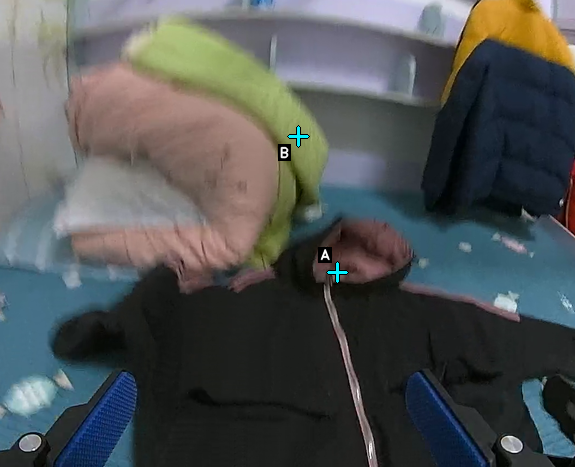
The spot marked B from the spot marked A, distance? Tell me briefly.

About 0.333 metres apart.

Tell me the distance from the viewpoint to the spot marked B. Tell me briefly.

Its depth is about 0.778 metres.

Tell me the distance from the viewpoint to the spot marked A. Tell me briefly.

0.696 metres or so.

